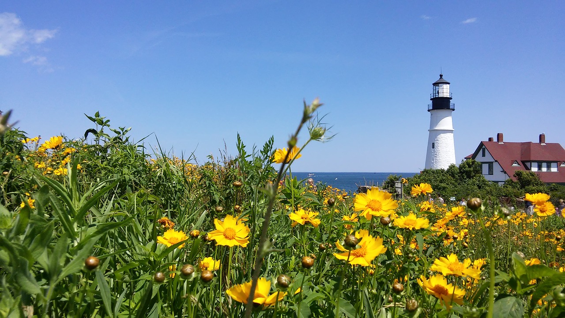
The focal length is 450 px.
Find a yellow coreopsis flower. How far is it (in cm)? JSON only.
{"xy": [258, 295], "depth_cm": 44.4}
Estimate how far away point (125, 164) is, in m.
0.528
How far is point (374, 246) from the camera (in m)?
0.459
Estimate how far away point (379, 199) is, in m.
0.472
